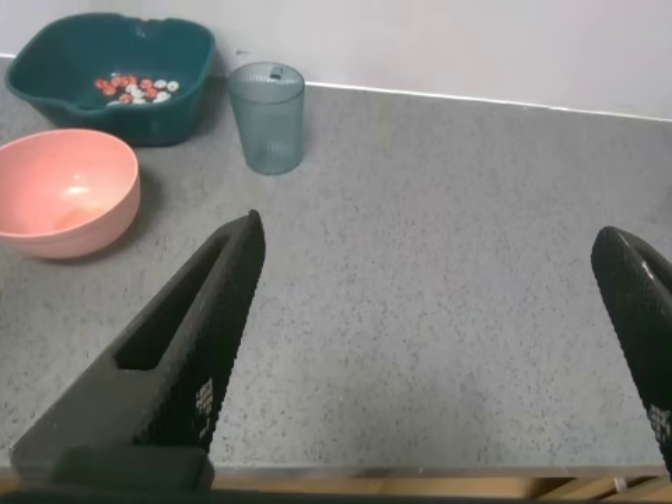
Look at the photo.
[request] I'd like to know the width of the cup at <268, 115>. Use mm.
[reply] 74 millimetres
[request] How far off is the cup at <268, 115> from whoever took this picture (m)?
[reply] 0.492 metres
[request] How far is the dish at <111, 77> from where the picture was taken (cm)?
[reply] 63.1 centimetres
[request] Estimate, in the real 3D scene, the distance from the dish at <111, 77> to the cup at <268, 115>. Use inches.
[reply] 12.2 inches
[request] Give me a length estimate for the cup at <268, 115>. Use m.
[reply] 0.131 metres
